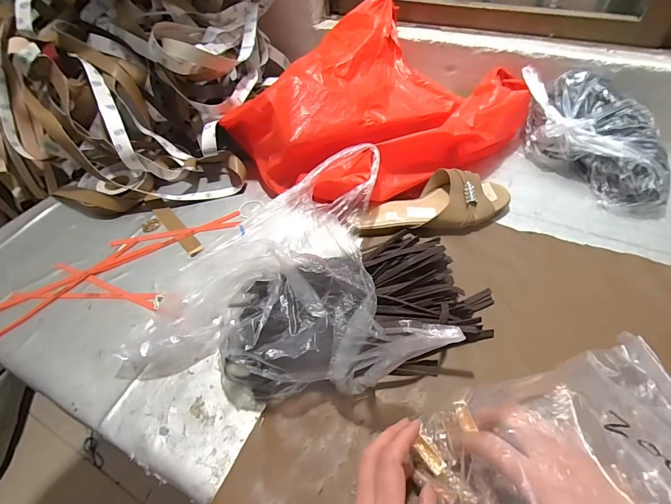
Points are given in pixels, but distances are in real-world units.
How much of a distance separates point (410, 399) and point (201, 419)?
210 millimetres

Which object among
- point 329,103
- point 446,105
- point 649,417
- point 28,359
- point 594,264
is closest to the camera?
point 649,417

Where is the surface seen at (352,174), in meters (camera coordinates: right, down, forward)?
(0.023, -0.108, 0.513)

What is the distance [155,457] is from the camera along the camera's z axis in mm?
342

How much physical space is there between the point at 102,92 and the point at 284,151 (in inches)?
12.09

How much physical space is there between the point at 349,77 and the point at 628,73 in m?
0.466

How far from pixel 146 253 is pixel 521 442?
1.622 ft

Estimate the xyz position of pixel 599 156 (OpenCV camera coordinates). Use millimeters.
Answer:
(405, -146, 564)

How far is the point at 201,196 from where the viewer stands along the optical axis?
1.956ft

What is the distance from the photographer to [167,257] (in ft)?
1.666

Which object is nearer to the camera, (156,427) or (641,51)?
(156,427)

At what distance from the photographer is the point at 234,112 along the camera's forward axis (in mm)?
571

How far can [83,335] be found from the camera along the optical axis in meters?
0.435

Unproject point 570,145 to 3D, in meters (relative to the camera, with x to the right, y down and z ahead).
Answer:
(0.364, -0.165, 0.568)

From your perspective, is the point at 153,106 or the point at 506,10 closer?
the point at 153,106

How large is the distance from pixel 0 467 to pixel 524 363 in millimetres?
1304

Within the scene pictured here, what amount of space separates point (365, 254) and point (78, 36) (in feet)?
1.993

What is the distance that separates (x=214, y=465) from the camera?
335mm

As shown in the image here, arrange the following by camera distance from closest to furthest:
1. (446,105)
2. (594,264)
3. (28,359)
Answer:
(28,359) → (594,264) → (446,105)

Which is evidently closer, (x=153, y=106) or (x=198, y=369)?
(x=198, y=369)

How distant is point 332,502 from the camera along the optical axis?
1.027ft

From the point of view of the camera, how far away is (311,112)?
0.563 metres

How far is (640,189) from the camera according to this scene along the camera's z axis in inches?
20.24
